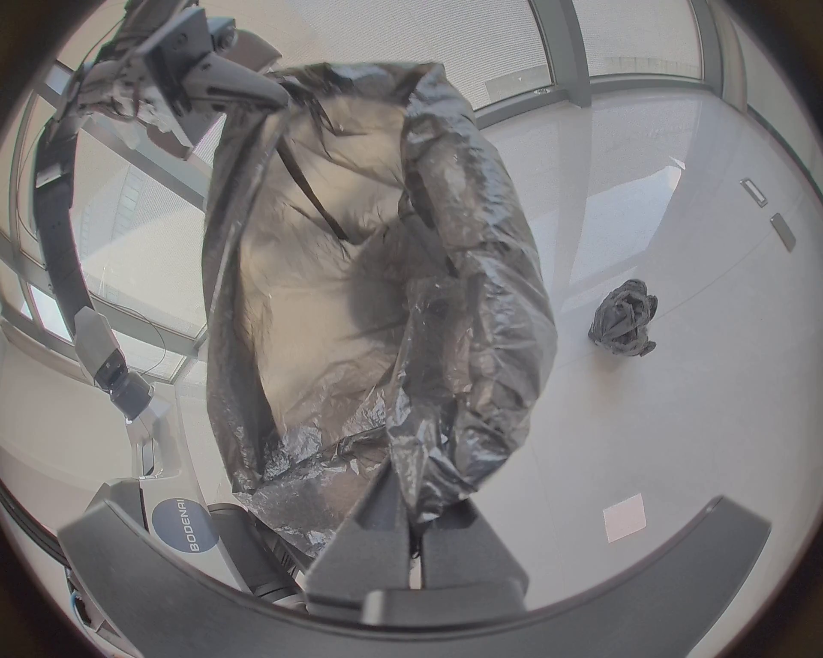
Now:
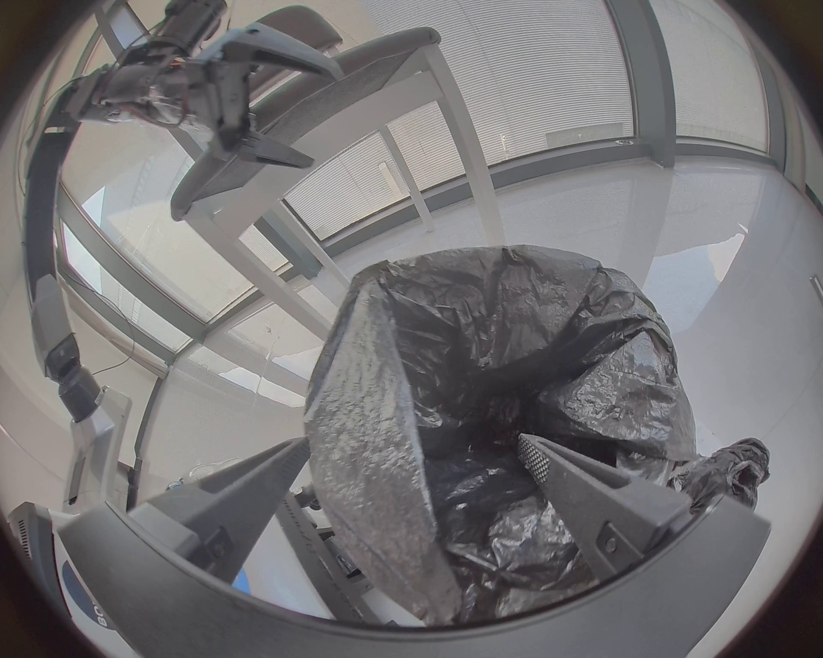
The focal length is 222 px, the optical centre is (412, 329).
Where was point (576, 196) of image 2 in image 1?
[500, 148]
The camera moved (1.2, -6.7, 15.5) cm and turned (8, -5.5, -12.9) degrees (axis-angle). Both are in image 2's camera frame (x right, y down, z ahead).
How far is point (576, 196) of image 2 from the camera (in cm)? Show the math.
In image 1: (500, 148)
Lens distortion: too large to triangulate
Depth ~ 49.1 cm
